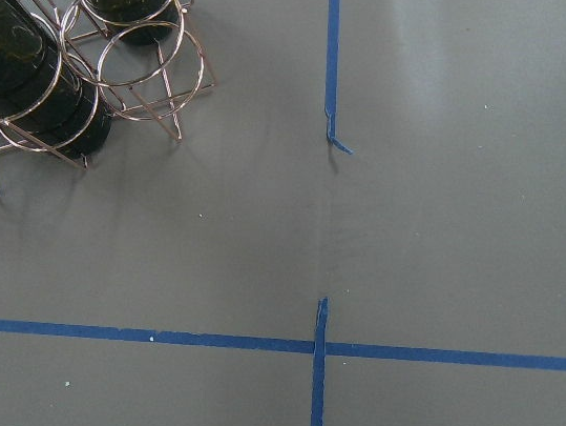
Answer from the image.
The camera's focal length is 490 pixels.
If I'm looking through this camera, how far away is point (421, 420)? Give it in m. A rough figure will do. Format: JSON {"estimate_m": 0.37}
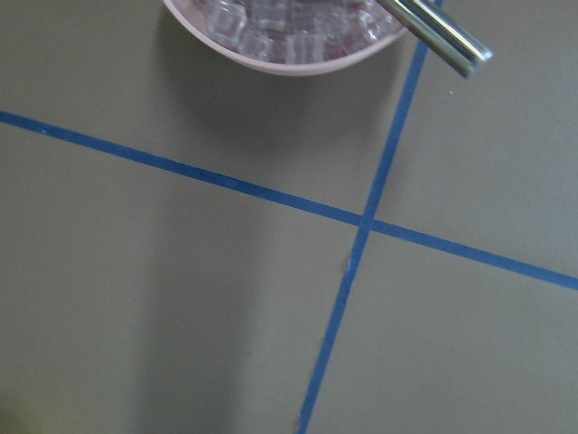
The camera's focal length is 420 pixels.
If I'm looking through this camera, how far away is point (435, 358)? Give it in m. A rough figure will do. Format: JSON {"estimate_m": 0.36}
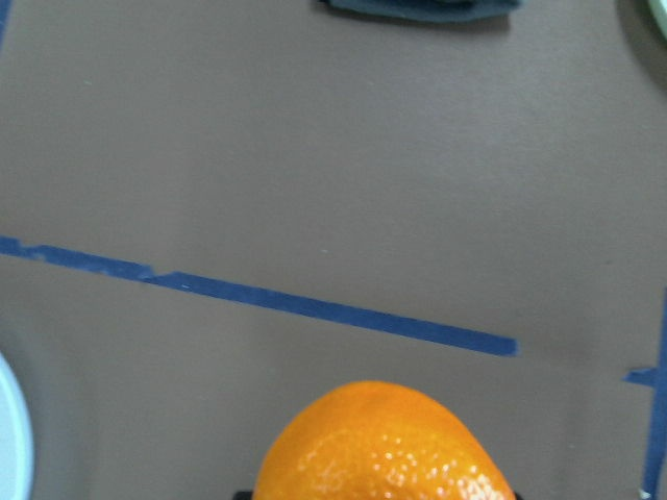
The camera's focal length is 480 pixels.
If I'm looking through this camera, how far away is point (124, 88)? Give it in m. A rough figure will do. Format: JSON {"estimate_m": 0.28}
